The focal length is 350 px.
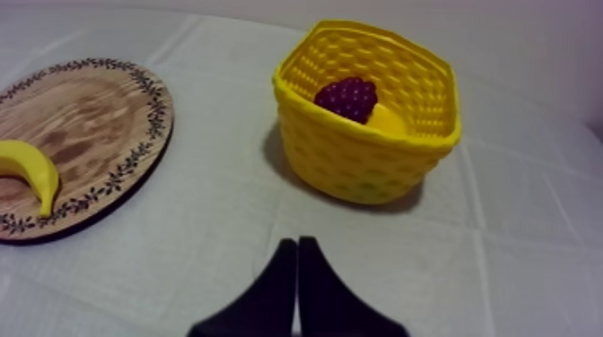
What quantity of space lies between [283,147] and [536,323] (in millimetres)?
332

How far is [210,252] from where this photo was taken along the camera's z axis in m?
0.274

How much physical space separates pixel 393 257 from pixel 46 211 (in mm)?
320

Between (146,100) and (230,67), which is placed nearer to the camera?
(146,100)

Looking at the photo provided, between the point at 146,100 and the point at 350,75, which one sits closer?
the point at 146,100

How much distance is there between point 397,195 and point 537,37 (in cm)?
50.1

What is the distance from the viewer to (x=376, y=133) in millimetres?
267

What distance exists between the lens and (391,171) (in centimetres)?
29.7

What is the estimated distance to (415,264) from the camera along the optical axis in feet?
1.000

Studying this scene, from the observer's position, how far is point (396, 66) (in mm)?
432

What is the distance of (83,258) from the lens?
239 mm

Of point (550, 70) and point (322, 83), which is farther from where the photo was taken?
point (550, 70)

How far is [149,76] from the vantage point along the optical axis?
401 mm

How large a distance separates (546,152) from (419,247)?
36.1 centimetres

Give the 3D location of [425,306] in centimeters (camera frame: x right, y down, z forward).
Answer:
(10.0, 11.9, 27.6)

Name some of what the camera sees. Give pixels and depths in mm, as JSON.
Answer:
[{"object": "basket", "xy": [359, 161], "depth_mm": 291}, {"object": "yellow fruit", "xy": [388, 121], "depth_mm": 445}, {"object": "board", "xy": [80, 116], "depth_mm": 343}]

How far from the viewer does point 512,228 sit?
361 mm

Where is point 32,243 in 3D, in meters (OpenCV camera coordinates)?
(-0.247, 0.065, 0.231)
